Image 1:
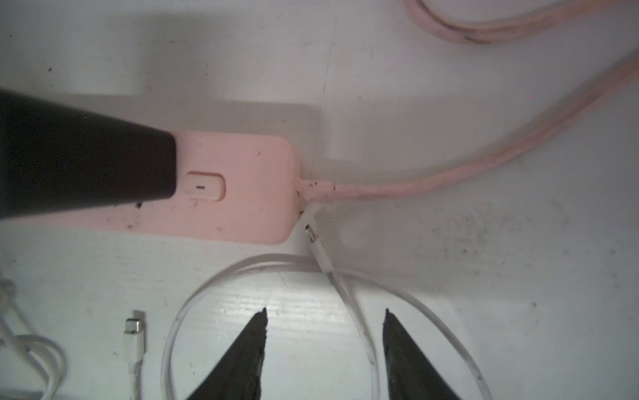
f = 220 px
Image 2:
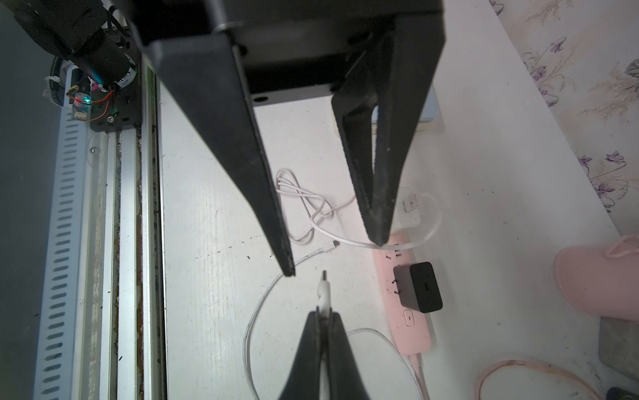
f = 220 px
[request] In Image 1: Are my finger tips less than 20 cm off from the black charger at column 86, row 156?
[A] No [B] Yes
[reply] B
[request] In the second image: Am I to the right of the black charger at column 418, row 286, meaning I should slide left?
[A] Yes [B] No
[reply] B
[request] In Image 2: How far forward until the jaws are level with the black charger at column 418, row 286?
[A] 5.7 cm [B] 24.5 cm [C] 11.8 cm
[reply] C
